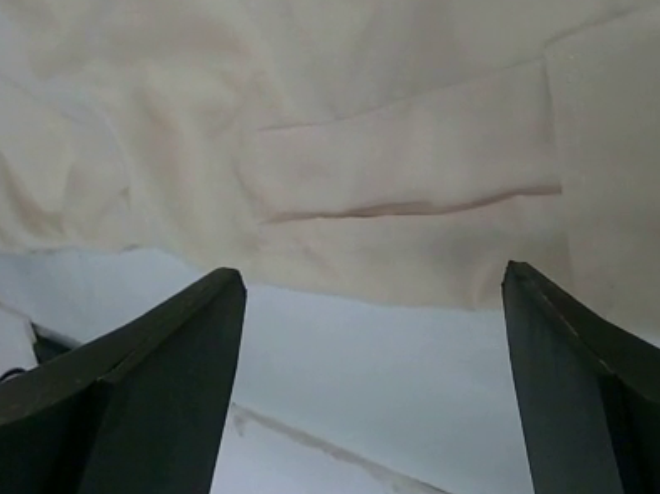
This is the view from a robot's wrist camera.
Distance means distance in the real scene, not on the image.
Measured point to point, point (x=537, y=381) and point (x=630, y=166) are 96 mm apart.
The estimated distance from point (x=167, y=459) to point (x=418, y=327) is 178 mm.
Compared with point (x=415, y=24), point (x=238, y=72) is farther from the lens by 56 mm.
The depth at point (x=537, y=381) is 116 mm.
The Euclidean distance from point (x=597, y=29) to point (x=415, y=24) measures 63 mm.
